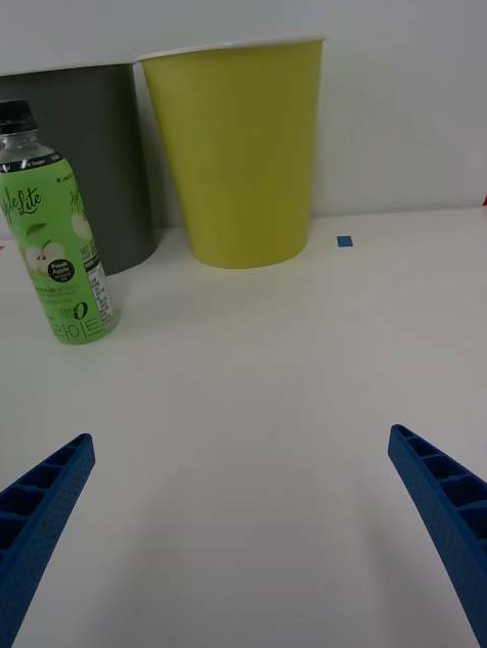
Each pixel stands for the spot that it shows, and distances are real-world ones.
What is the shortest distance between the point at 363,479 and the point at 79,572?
0.165 metres

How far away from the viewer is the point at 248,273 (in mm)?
490

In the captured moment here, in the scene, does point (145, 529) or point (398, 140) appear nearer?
point (145, 529)

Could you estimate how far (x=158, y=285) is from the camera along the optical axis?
1.593 ft

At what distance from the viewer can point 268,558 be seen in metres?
0.206

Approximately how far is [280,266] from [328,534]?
0.340m

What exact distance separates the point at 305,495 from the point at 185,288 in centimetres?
29.5

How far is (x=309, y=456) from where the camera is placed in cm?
25.7

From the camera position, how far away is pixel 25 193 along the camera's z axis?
0.305m

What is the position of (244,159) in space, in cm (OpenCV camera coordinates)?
(0.1, -17.4, 42.5)

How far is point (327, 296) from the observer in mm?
425

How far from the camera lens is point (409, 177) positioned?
59.9cm

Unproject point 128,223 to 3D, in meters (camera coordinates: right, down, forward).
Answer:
(-0.146, -0.128, 0.508)

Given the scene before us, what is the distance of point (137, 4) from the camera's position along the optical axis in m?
0.500

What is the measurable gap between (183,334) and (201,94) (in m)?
0.233

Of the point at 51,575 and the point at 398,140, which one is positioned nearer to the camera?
the point at 51,575

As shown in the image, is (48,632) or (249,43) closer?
(48,632)
